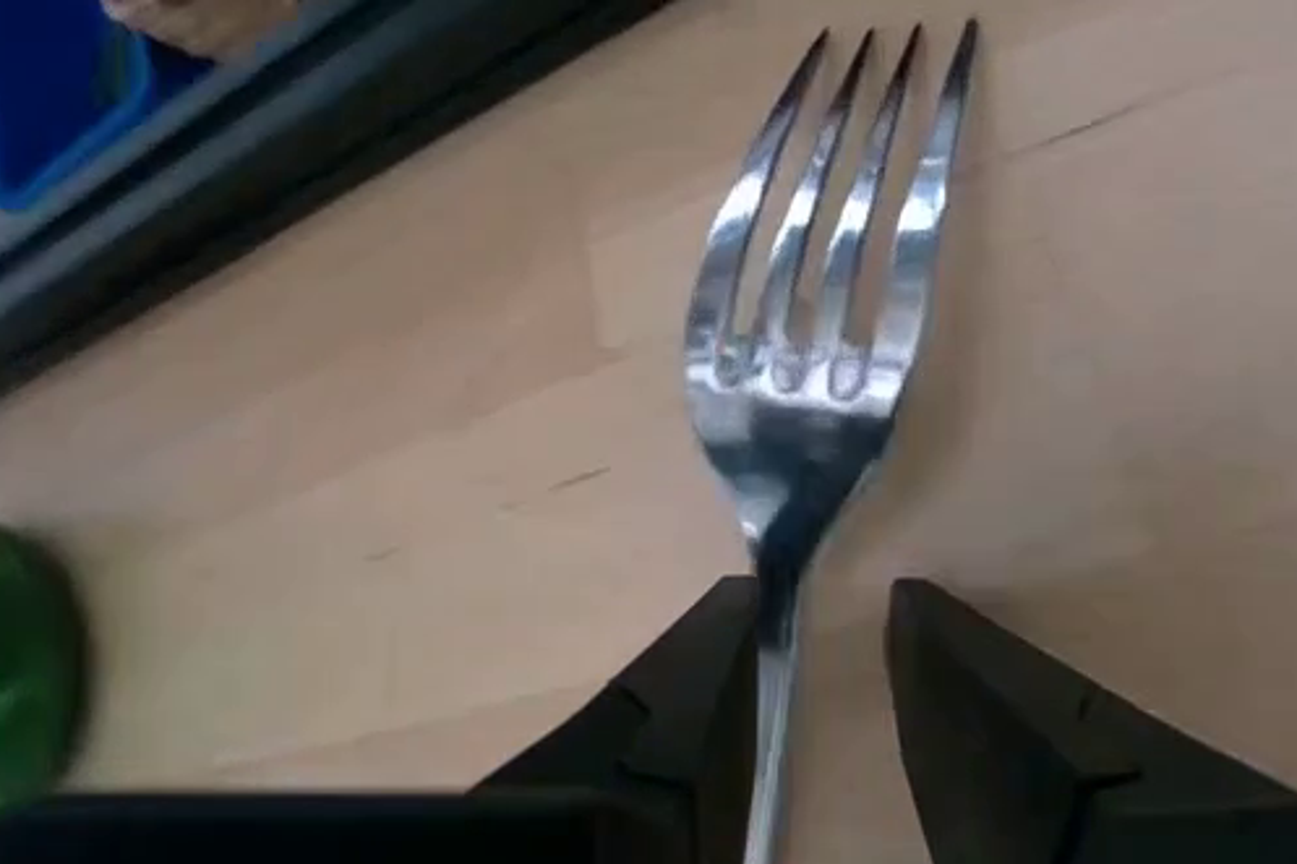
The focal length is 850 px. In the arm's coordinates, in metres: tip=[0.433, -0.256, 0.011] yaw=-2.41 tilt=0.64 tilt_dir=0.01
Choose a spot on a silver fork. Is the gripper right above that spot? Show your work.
Silver fork: pixel (823, 340)
Where the gripper would land: (866, 607)
Error right in the image ≈ 0.000 m
Error up in the image ≈ 0.035 m
Image right, in the arm's axes = (cos(yaw), sin(yaw)) = (cos(-2.41), sin(-2.41)) = (-0.744, -0.668)
Image up, in the arm's axes = (-sin(yaw), cos(yaw)) = (0.668, -0.744)
Move = error right × image right + error up × image up = 0.000 × (-0.744, -0.668) + 0.035 × (0.668, -0.744) = (0.023, -0.026) m
New position = tip + move = (0.433, -0.256) + (0.023, -0.026) = (0.456, -0.282) m
Length of the move = √(0.023² + (-0.026)²) = 0.035 m
Lined up (within 0.02 m)? 0.035 ≥ 0.02, so no
